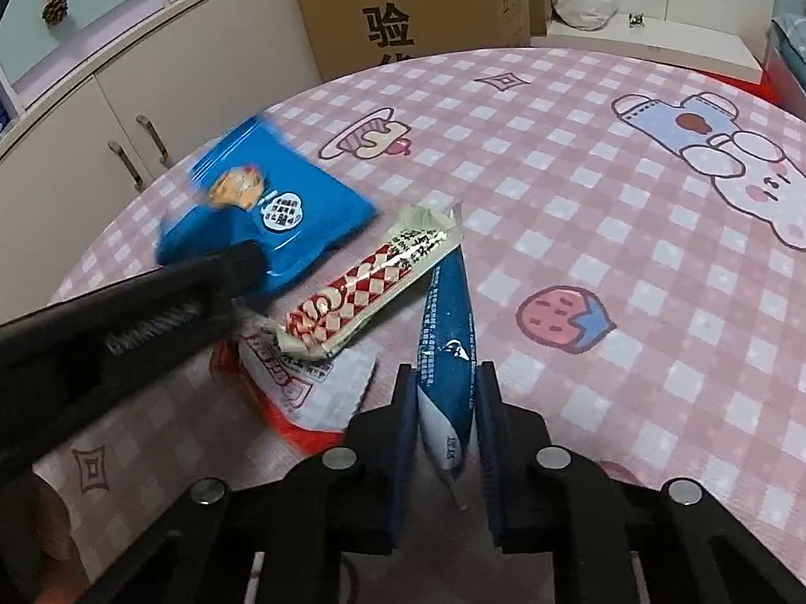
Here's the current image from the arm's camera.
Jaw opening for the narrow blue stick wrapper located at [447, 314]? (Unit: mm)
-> 17mm
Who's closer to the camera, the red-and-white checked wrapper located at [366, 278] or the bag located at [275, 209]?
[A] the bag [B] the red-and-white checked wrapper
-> [B]
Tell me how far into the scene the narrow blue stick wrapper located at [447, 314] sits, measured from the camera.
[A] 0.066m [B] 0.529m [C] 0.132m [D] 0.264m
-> [C]
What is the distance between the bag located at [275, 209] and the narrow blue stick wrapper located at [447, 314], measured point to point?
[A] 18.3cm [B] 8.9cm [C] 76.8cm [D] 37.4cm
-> [B]
